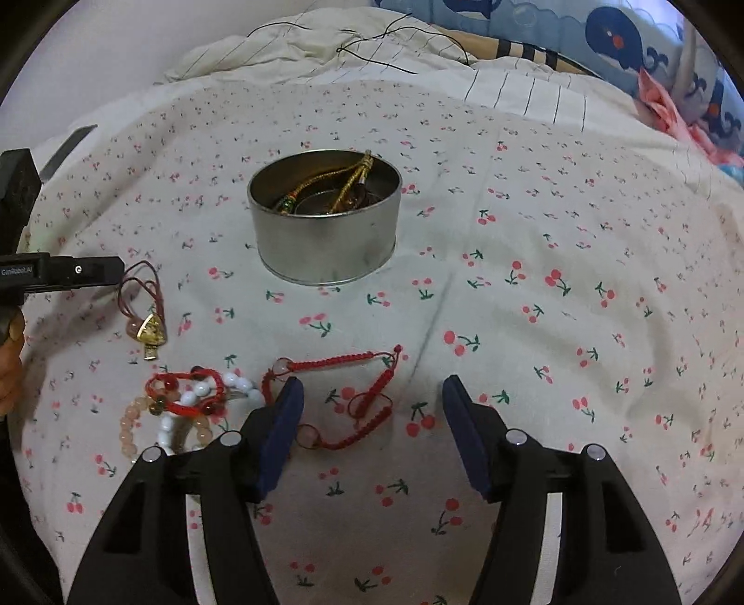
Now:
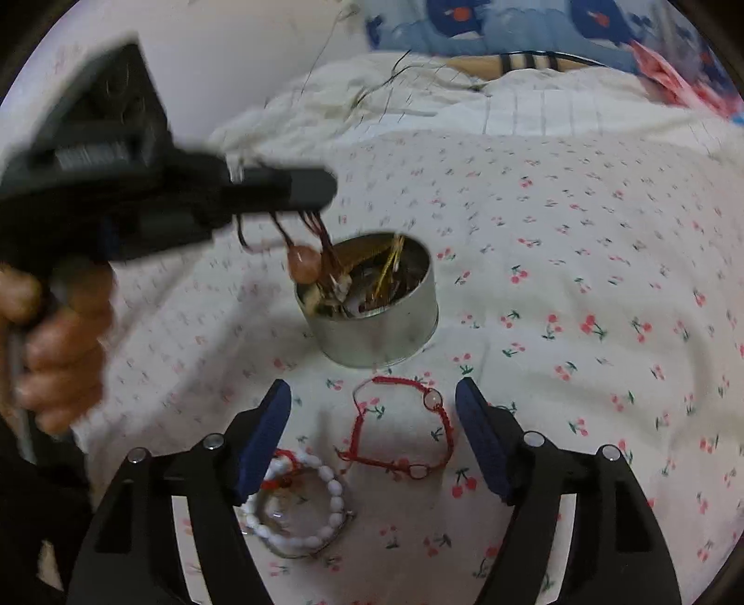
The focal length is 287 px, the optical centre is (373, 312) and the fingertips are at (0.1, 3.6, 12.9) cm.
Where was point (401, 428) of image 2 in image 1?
[348, 351]
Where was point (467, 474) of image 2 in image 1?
[424, 410]
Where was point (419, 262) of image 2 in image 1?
[382, 191]
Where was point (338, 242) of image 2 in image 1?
[302, 153]
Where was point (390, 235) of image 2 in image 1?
[359, 155]
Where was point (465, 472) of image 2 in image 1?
[422, 407]
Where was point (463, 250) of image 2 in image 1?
[429, 188]
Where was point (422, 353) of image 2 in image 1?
[376, 275]
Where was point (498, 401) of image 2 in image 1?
[461, 332]
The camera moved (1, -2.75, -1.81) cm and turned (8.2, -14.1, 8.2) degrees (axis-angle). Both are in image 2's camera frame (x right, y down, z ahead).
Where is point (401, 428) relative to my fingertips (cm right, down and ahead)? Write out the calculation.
Match in image 1: (348, 351)
Lens distortion: too large to triangulate
Depth ≈ 15.0 cm
Right of the camera ≈ 1.5 cm
Down from the camera ≈ 6.5 cm
From the fingertips = (right, down, depth) - fingertips = (1.5, 6.5, 15.0) - (0.1, 3.6, 12.9) = (1.4, 2.9, 2.1) cm
Between the fingers? no
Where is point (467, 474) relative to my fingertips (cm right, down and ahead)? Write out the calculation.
Match in image 1: (424, 410)
Lens distortion: too large to triangulate
Depth ≈ 11.7 cm
Right of the camera ≈ 4.5 cm
Down from the camera ≈ 7.8 cm
From the fingertips = (right, down, depth) - fingertips = (4.5, 7.8, 11.7) - (0.1, 3.6, 12.9) = (4.4, 4.2, -1.2) cm
Between the fingers? no
